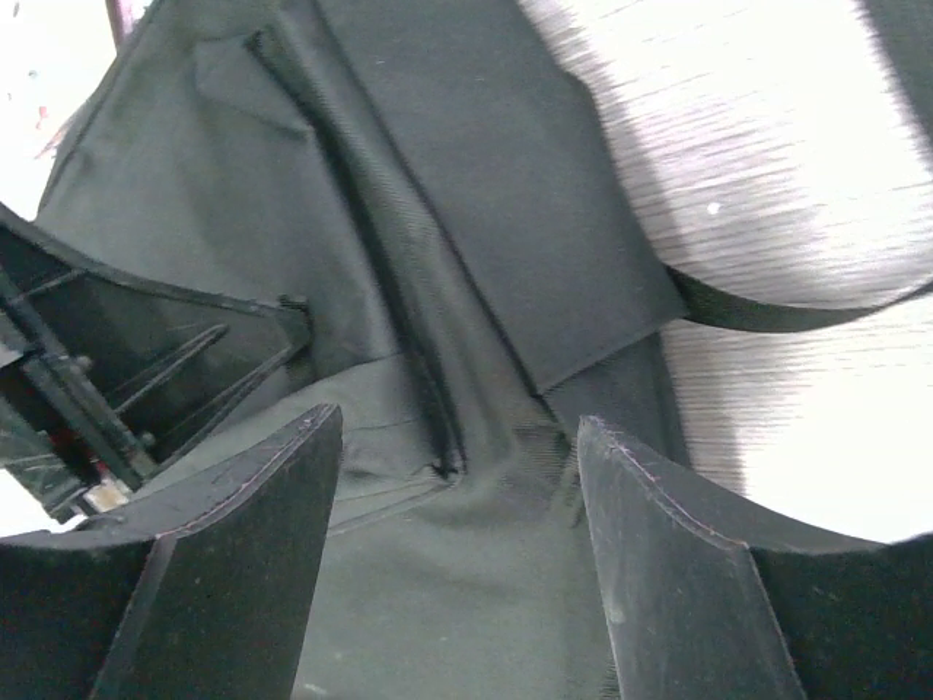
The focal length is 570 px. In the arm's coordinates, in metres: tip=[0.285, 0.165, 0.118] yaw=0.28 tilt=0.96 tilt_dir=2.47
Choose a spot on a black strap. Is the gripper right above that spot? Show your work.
Black strap: at (710, 306)
Spot straight below the gripper: (525, 398)
Error right in the image ~ 0.032 m
Error up in the image ~ 0.026 m
Image right, in the arm's axes = (cos(yaw), sin(yaw)) = (cos(0.28), sin(0.28)) = (0.961, 0.276)
Image up, in the arm's axes = (-sin(yaw), cos(yaw)) = (-0.276, 0.961)
Move = error right * image right + error up * image up = 0.032 * (0.961, 0.276) + 0.026 * (-0.276, 0.961) = (0.024, 0.034) m
Target = tip + move = (0.285, 0.165) + (0.024, 0.034) = (0.309, 0.199) m
Length of the move = sqrt(0.024**2 + 0.034**2) = 0.042 m
Lined up (within 0.02 m)? 0.042 >= 0.02, so no
